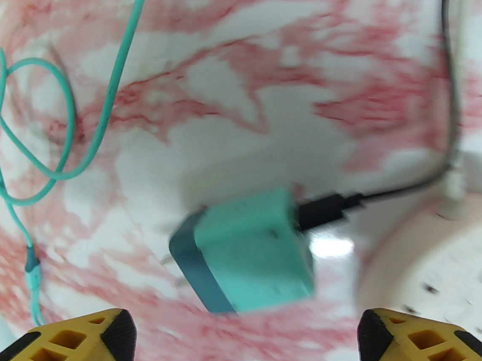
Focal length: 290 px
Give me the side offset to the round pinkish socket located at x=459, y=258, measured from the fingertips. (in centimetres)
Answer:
right 8.7 centimetres
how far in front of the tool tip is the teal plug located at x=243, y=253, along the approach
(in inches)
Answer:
0.4 inches
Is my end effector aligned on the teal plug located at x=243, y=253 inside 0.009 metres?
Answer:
no
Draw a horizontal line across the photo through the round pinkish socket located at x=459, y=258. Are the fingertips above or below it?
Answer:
below
